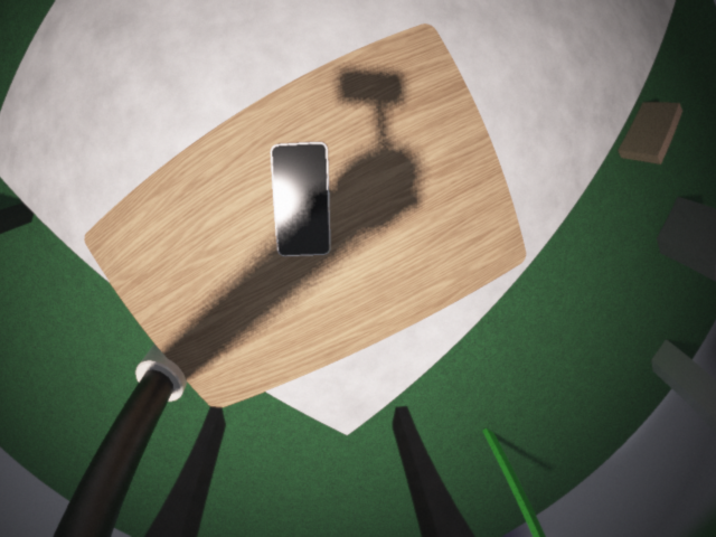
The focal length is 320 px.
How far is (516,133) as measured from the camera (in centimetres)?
38.3

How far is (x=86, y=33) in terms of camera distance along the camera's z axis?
0.773 feet

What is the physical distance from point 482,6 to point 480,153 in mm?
223

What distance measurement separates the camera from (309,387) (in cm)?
48.3

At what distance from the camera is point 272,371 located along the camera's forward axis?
0.462 metres

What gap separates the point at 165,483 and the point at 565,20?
2957 mm

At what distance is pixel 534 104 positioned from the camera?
0.371m

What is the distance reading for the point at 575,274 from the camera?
1.396 m

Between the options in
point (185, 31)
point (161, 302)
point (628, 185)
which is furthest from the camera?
point (628, 185)

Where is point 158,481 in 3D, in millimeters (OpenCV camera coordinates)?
(-1416, 1613, 1619)

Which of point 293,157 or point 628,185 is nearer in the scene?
point 293,157

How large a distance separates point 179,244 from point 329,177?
0.219 m

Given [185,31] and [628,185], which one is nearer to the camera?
[185,31]

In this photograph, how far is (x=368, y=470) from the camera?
5.607 ft

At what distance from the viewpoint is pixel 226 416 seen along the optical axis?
141.5 centimetres

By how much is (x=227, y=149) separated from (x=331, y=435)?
1.596 metres

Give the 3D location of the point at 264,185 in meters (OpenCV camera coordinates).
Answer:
(-0.113, -0.103, 0.365)

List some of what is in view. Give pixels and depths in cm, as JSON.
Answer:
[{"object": "phone", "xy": [301, 198], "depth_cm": 36.9}]
